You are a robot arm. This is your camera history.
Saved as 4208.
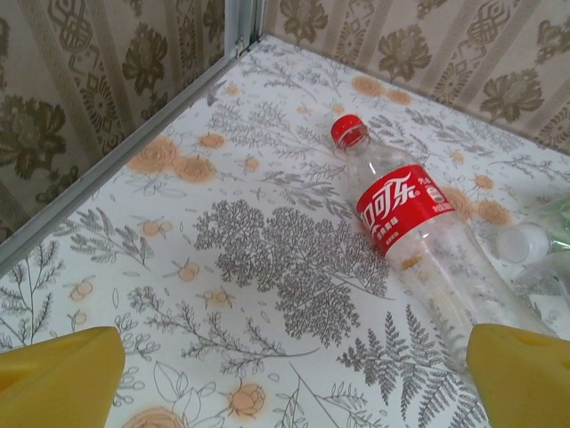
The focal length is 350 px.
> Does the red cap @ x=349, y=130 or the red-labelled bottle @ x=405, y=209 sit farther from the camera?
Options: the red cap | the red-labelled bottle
the red cap
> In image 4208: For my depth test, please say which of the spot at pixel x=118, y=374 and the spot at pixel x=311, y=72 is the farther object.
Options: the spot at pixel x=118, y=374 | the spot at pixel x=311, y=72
the spot at pixel x=311, y=72
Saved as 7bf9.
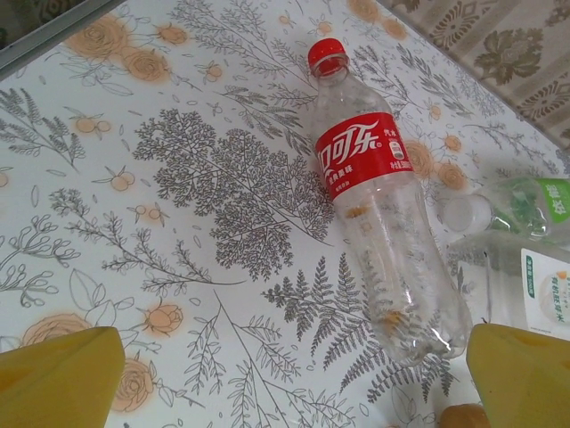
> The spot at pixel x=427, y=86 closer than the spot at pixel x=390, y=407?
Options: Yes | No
No
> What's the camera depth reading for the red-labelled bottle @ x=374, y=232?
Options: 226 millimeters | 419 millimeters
226 millimeters
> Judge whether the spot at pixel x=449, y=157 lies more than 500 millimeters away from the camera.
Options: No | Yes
No
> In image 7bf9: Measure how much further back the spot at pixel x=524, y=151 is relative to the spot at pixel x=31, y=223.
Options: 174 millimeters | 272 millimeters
174 millimeters
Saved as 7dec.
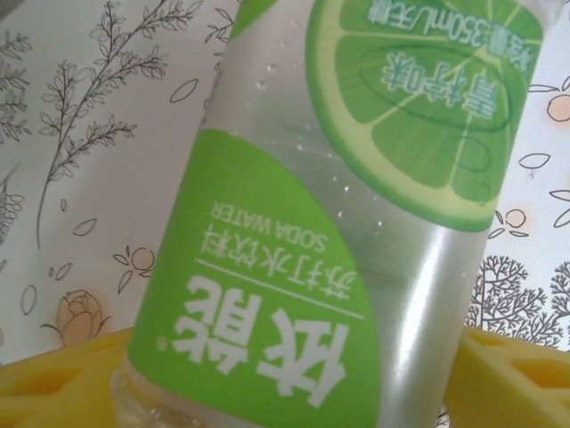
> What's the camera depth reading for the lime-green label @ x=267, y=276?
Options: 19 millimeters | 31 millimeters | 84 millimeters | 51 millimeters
51 millimeters
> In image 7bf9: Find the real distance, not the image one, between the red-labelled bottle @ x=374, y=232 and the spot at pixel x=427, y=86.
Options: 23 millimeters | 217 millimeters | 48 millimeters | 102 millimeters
217 millimeters
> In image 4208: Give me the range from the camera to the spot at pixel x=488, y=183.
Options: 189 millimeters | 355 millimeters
355 millimeters
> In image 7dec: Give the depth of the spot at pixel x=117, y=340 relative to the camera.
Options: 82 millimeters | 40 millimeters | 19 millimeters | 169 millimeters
82 millimeters
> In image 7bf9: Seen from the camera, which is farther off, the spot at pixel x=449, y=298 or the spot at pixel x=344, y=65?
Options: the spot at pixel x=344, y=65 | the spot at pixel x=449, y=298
the spot at pixel x=344, y=65
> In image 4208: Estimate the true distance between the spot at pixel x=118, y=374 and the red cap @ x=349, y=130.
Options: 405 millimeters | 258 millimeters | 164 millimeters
258 millimeters
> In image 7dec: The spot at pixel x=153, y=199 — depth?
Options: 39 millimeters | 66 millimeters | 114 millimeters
114 millimeters
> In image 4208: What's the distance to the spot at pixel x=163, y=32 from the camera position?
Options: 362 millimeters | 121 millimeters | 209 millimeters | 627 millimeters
362 millimeters
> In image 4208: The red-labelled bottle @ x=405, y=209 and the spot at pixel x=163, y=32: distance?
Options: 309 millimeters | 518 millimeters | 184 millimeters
309 millimeters
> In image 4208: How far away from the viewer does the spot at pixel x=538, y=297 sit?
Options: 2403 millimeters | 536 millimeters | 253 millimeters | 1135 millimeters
253 millimeters
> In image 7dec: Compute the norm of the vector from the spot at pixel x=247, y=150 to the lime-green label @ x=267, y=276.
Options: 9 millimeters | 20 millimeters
20 millimeters
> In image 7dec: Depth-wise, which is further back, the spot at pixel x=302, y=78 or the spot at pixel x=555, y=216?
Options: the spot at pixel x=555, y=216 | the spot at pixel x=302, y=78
the spot at pixel x=555, y=216
